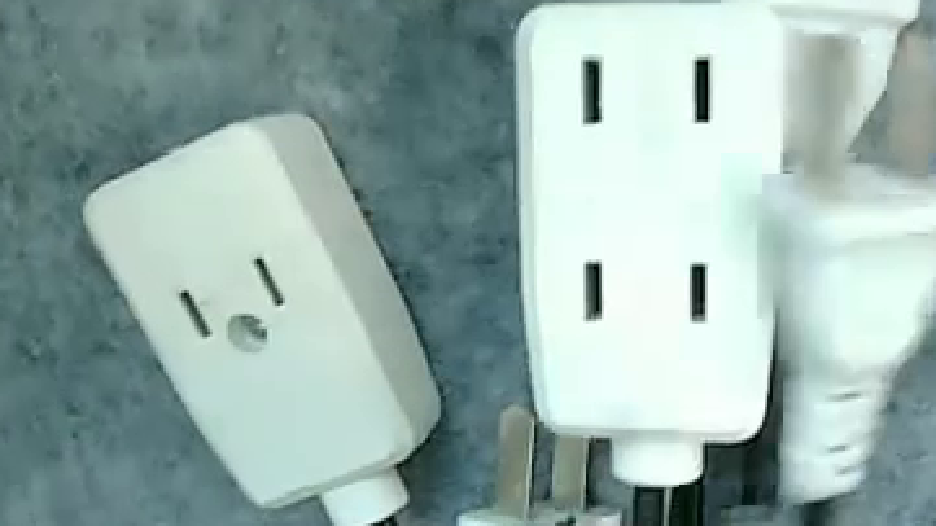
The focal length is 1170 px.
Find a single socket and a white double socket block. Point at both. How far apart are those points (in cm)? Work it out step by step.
Single socket: pixel (263, 312), depth ≈ 15.3 cm
White double socket block: pixel (618, 221), depth ≈ 13.5 cm
Offset across the image ≈ 4.8 cm
Depth offset = 15.3 − 13.5 = 1.8 cm
Distance = √(offset across the image² + depth offset²) = √(4.8² + 1.8²) = 5.1 cm
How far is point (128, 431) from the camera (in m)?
0.19
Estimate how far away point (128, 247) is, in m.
0.15
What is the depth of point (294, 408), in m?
0.16
